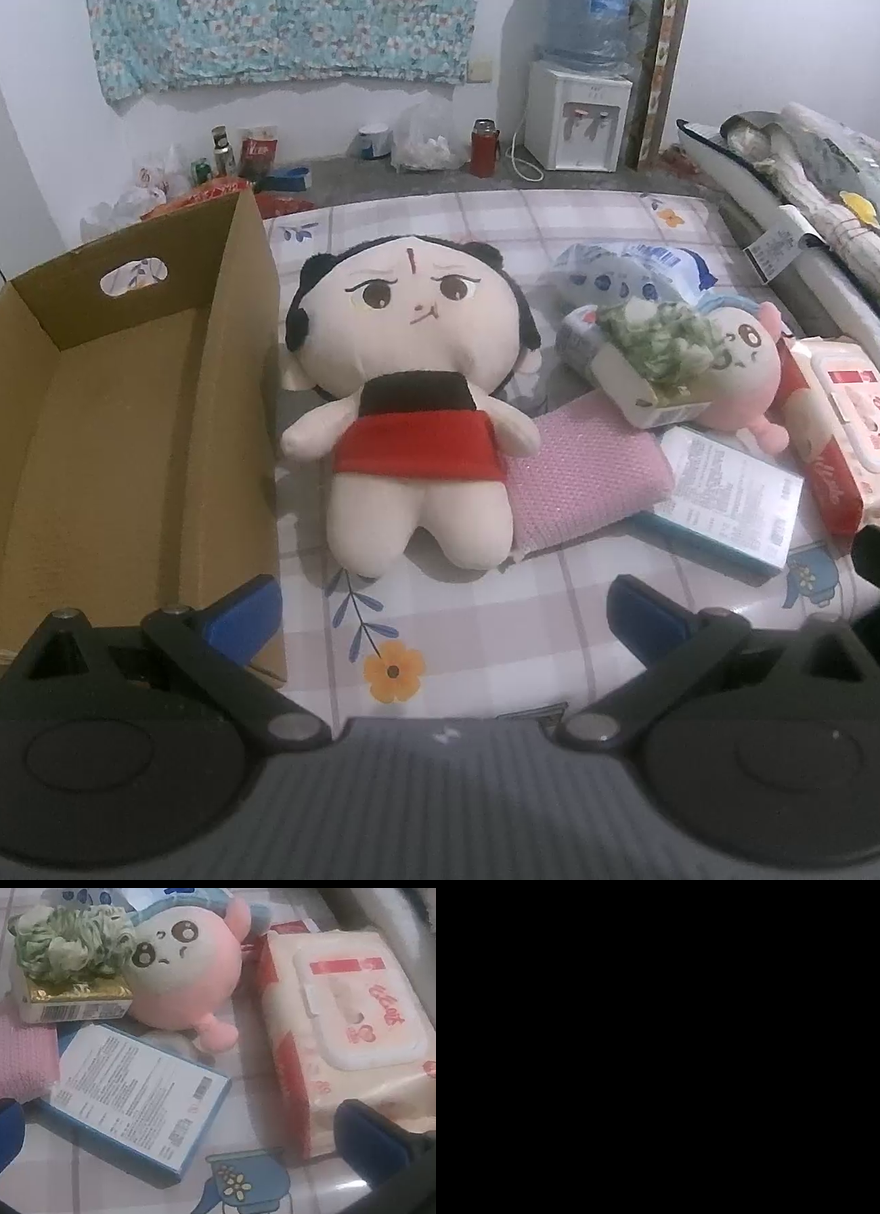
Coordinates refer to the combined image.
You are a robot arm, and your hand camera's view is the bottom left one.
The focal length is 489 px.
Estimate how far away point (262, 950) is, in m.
0.39
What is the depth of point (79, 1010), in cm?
31.9
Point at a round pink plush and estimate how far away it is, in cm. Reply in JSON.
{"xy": [189, 970], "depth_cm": 33.5}
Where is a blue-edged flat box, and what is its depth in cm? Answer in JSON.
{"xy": [132, 1100], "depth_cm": 30.3}
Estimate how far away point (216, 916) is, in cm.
36.8
